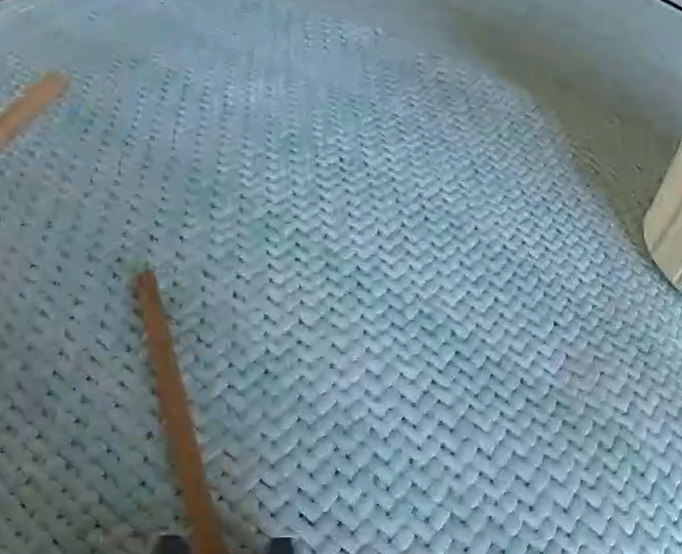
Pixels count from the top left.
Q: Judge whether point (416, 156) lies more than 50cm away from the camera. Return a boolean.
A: False
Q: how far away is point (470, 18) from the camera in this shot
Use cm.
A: About 36.1cm from the camera.
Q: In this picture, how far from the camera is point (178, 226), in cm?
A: Roughly 18.9cm from the viewpoint.
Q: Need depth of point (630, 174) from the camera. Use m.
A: Close to 0.263m.
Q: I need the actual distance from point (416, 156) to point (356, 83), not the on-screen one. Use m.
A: roughly 0.058m
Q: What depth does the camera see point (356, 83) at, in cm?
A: 27.1cm.
